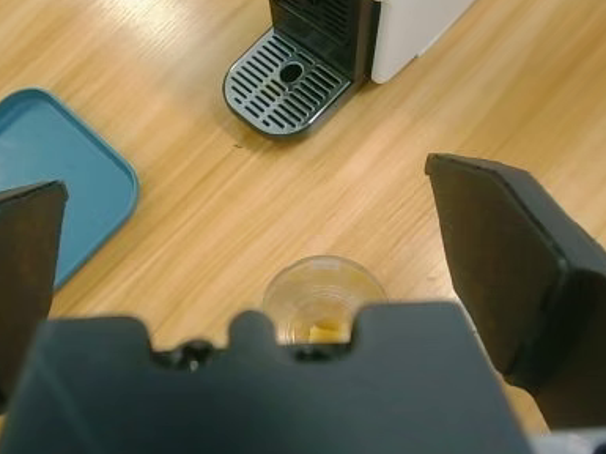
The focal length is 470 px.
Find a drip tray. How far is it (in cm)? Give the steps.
Location: (280, 89)
Edge pixels: (256, 129), (308, 51)
Size in pixels = √((308 - 256)² + (129 - 51)²) = 94 px
Real size ≈ 7.5 cm
Depth = focal length · real size / size in pixels = 470 · 7.5 / 94 = 37.5 cm
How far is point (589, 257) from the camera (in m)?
0.073
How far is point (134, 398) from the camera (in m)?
0.050
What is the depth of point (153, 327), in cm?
33.9
